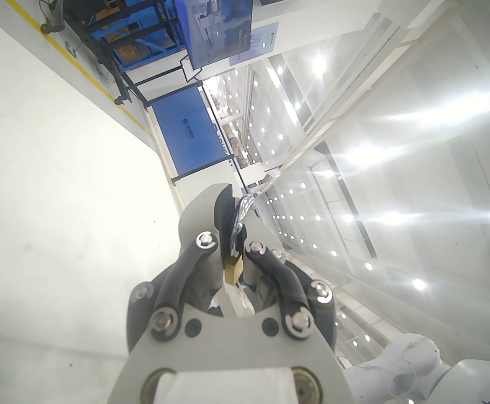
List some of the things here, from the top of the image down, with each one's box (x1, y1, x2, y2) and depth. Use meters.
- blue display screen: [174, 0, 253, 69]; 1.911 m
- brown cardboard box: [96, 7, 139, 63]; 2.268 m
- blue partition panel: [152, 86, 226, 175]; 3.219 m
- brown cardboard box: [225, 256, 243, 285]; 0.111 m

